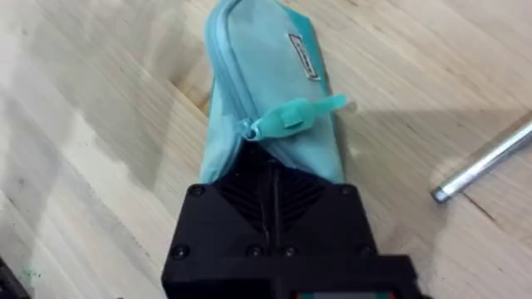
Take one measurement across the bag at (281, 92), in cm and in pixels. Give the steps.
Real span ≈ 8.2 cm
Edges: (212, 90), (342, 95)
Span in the image = √((342 − 212)² + (95 − 90)²) = 130 px
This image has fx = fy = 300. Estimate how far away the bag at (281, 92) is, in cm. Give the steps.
Distance = focal length × real span ÷ span in the image = 300 × 8.2 ÷ 130 = 18.9 cm
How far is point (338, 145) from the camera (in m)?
0.238
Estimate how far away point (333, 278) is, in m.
0.101
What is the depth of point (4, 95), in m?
0.335
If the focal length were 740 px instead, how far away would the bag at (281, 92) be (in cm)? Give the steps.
Distance = focal length × real span ÷ span in the image = 740 × 8.2 ÷ 130 = 46.7 cm
